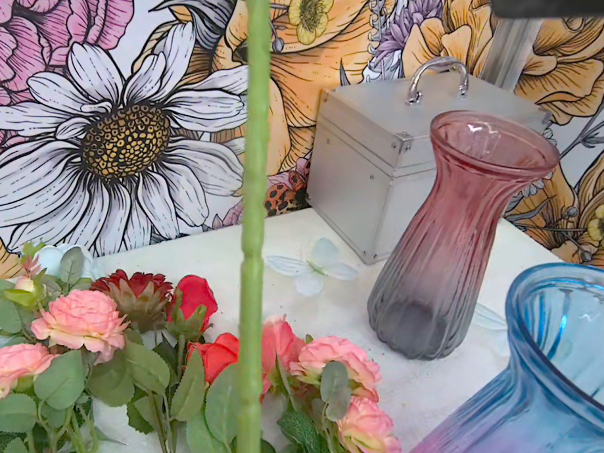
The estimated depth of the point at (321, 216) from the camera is 664 mm.
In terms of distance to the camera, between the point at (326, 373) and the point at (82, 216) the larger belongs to the point at (82, 216).
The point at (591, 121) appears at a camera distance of 668 mm.
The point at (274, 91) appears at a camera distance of 567 mm.
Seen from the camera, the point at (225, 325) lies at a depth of 476 mm.
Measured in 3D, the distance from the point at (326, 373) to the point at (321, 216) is 330 mm.
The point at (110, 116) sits 471 mm from the camera.
